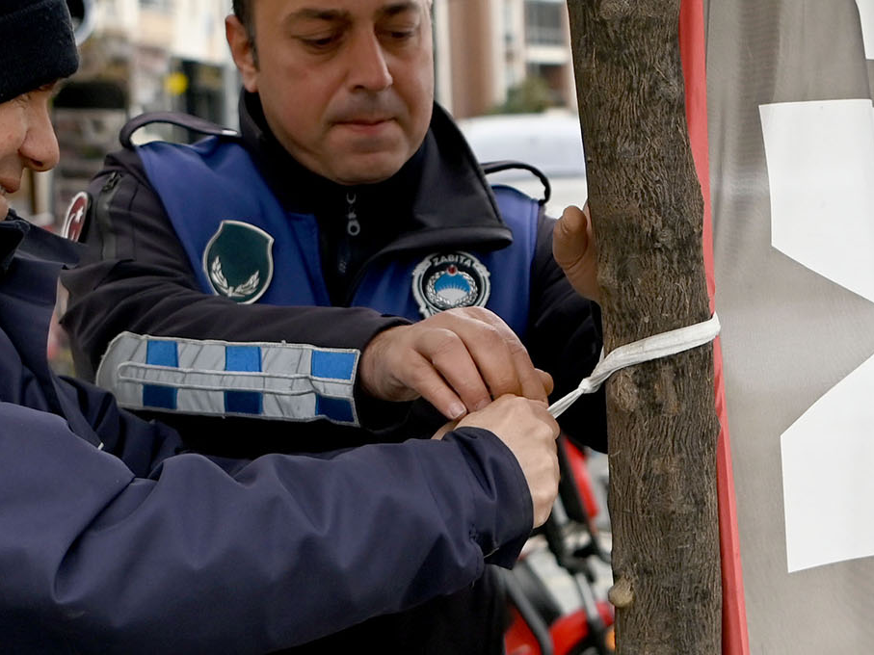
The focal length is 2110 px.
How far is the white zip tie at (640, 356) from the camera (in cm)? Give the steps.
Edges: (548, 406), (719, 321)
Real span ≈ 16.4 cm
Apparent span = √((719 − 548)² + (406 − 321)²) = 191 px
Distance = focal length × real span ÷ apparent span = 2110 × 16.4 ÷ 191 = 181.2 cm
